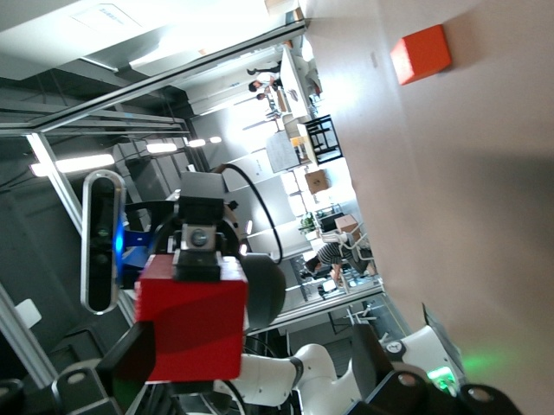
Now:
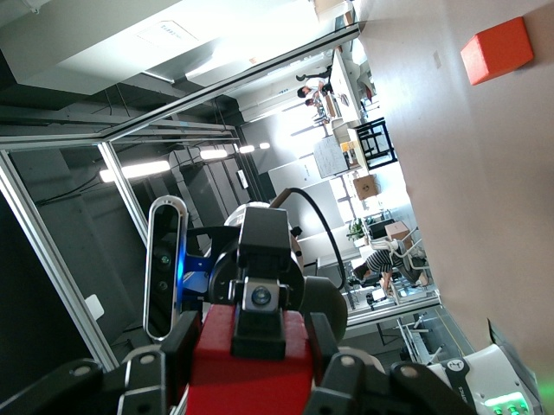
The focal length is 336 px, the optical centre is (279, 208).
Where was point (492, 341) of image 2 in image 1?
[426, 323]
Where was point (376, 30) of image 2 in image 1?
[321, 28]
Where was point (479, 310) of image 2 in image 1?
[415, 295]
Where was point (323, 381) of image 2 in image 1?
on the gripper
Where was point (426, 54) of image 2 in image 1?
[364, 53]
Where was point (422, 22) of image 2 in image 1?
[361, 22]
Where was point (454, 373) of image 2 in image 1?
[393, 355]
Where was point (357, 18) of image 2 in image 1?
[304, 15]
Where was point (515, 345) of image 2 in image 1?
[445, 325]
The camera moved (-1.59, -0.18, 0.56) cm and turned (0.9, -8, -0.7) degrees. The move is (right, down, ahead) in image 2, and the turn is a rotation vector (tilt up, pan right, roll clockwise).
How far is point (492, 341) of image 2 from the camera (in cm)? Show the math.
Match in image 1: (426, 323)
Lens distortion: small
Without the rotation = (426, 323) rotated by (-0.9, 8, 0.7) degrees = (485, 340)
Parallax in x = 485 - 492 = -7 px, too small to triangulate
Estimated depth ≈ 83.8 cm
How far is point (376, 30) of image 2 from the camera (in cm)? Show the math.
Match in image 1: (321, 28)
Lens distortion: small
Without the rotation = (321, 28) rotated by (-0.9, 8, 0.7) degrees = (371, 31)
Parallax in x = 371 - 376 = -5 px, too small to triangulate
Estimated depth ≈ 98.4 cm
